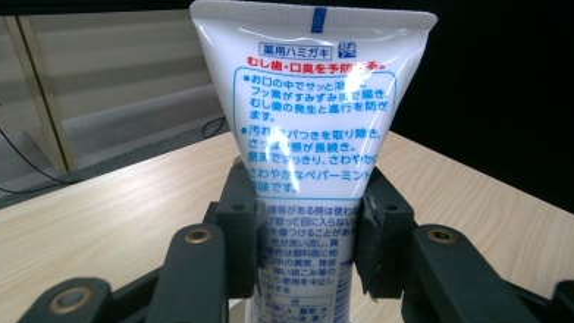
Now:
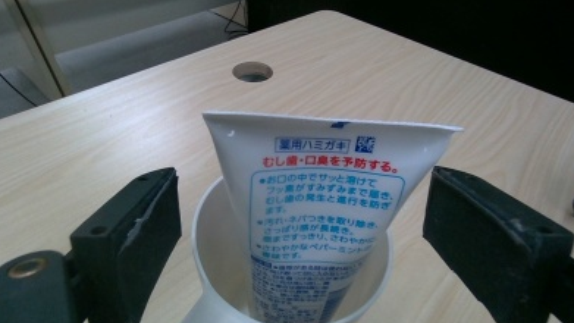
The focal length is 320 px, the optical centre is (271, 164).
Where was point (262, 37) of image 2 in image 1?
hidden
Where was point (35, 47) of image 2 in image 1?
[45, 113]
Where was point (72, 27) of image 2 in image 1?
[82, 95]
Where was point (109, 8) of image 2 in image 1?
[119, 80]
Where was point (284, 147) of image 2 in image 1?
moved
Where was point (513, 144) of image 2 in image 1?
[497, 245]
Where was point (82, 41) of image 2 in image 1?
[90, 108]
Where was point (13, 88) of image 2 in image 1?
[15, 150]
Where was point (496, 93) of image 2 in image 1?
[479, 190]
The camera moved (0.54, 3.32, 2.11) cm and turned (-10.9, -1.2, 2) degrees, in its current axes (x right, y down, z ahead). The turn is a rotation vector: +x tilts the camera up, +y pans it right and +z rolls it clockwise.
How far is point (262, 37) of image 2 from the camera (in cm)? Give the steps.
Same point in image 1: hidden, so can't triangulate
Depth by eye ≈ 45.4 cm
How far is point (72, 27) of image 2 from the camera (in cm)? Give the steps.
Same point in image 1: (82, 95)
Lens distortion: small
Without the rotation = (82, 95) rotated by (10.9, 1.2, -2) degrees = (77, 36)
Shift in y = 36 − 27 = 9 px, too small to triangulate
Depth by eye ≈ 119.1 cm
